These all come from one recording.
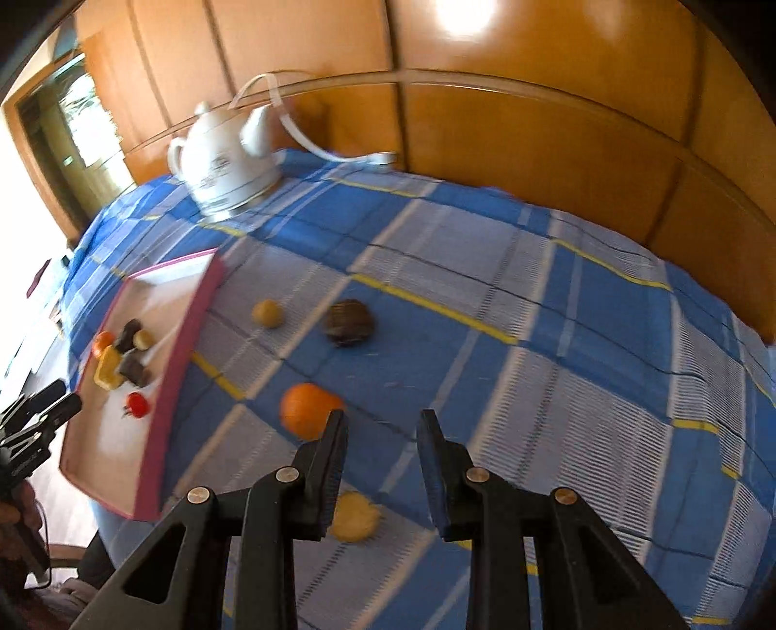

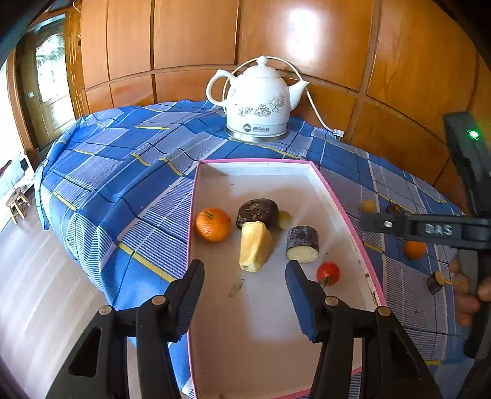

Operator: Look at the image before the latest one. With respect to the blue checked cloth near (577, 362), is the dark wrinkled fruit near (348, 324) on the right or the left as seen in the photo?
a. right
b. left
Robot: b.
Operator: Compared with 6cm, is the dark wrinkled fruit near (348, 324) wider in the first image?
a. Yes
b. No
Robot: b.
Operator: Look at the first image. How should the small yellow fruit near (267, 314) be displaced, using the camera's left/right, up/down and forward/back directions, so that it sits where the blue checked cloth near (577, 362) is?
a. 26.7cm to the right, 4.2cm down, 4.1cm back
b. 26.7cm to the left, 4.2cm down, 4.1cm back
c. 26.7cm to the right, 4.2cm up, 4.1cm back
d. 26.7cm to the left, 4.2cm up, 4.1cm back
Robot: a.
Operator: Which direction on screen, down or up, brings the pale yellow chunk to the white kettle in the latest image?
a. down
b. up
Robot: b.
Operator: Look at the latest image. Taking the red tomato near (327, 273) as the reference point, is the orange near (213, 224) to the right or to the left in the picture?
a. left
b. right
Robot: a.
